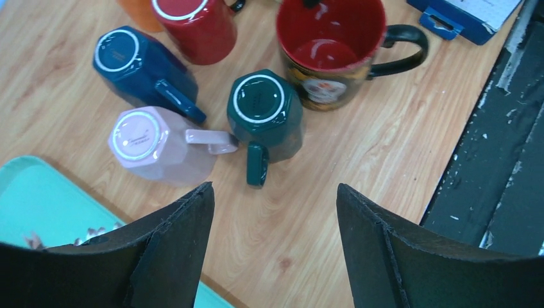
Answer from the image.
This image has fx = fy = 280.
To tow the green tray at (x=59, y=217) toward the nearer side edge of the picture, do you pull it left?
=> yes
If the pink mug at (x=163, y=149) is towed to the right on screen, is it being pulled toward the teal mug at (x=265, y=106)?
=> yes
